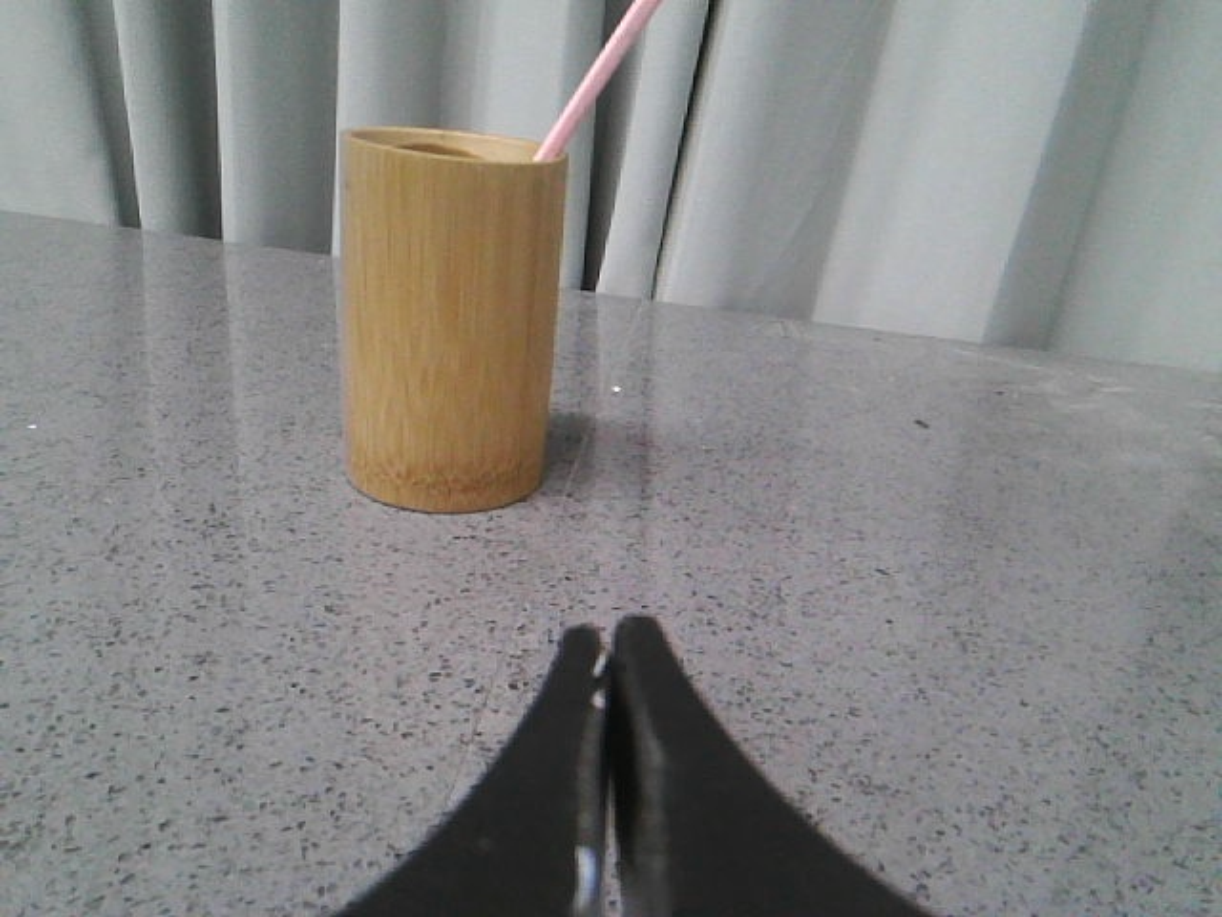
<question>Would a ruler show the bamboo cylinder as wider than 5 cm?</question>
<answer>Yep.</answer>
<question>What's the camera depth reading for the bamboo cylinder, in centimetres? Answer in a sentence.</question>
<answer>It's 31.5 cm away.</answer>
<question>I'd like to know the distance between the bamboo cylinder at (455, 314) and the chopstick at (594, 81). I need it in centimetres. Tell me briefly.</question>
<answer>Straight line: 9.8 cm.</answer>
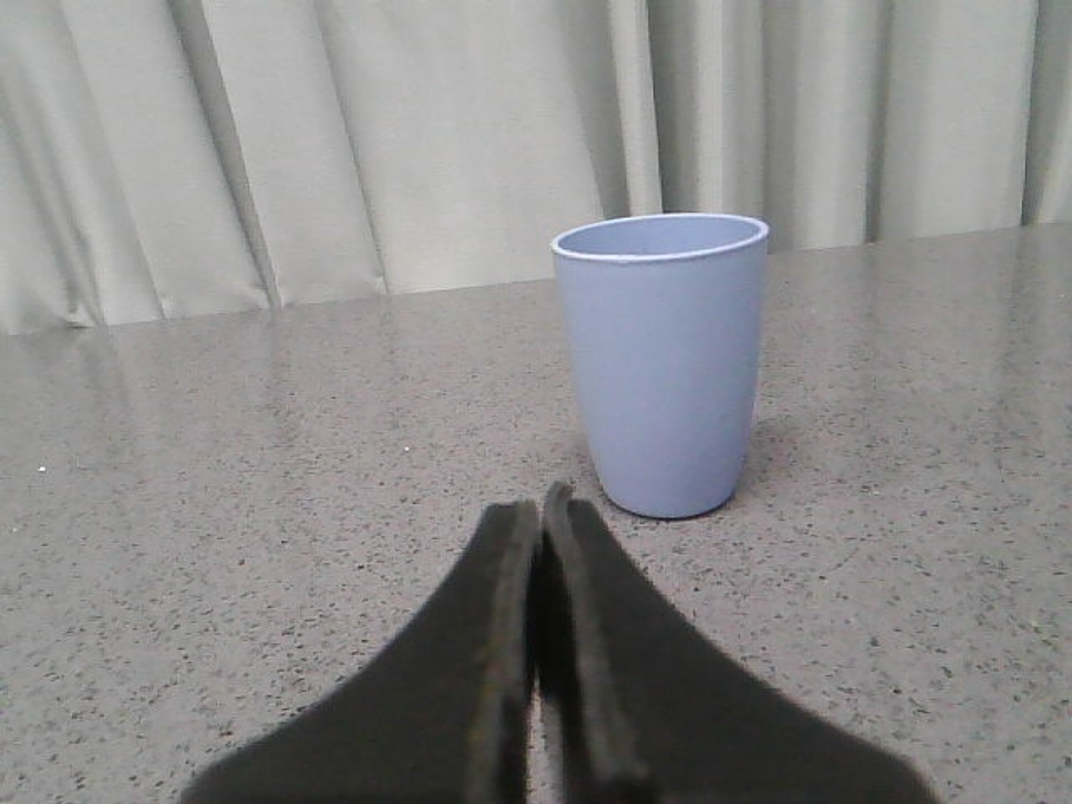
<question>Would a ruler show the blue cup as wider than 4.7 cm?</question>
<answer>Yep.</answer>
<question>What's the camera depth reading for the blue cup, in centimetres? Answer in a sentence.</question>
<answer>It's 27.8 cm away.</answer>
